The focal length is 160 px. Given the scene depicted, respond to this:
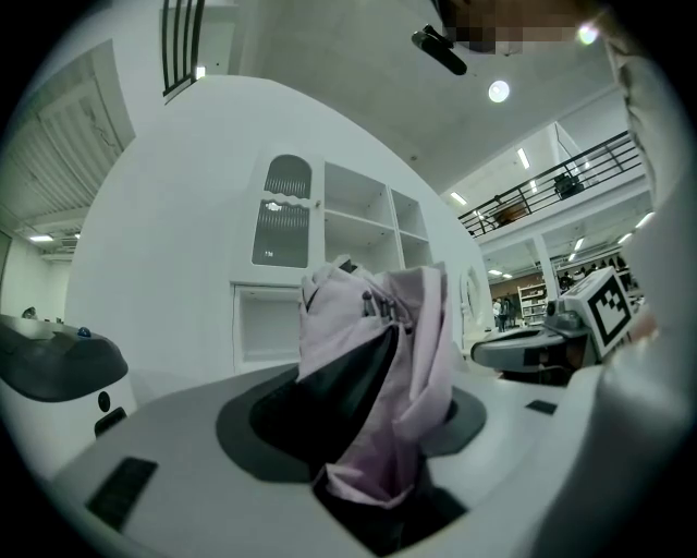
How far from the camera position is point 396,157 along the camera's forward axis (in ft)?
4.863

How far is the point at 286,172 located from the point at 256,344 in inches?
27.29

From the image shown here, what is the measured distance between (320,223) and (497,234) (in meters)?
4.179

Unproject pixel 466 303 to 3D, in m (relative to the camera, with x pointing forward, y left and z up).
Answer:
(1.359, -1.094, -0.200)

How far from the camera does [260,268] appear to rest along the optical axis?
43.5cm

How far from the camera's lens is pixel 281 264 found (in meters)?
0.468

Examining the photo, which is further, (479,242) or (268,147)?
(479,242)

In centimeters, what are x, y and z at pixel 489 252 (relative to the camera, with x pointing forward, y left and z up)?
(311.9, -322.2, 70.1)

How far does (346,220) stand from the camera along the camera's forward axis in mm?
669

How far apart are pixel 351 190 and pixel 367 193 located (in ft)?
0.335

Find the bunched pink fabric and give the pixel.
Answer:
(403,361)

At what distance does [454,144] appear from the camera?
116.75 inches

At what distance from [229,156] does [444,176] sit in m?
4.980

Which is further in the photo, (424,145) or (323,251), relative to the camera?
(424,145)

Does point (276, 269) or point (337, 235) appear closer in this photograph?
point (276, 269)

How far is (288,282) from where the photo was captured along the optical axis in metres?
0.463

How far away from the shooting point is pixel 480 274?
174.7cm

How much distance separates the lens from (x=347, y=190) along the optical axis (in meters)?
0.856
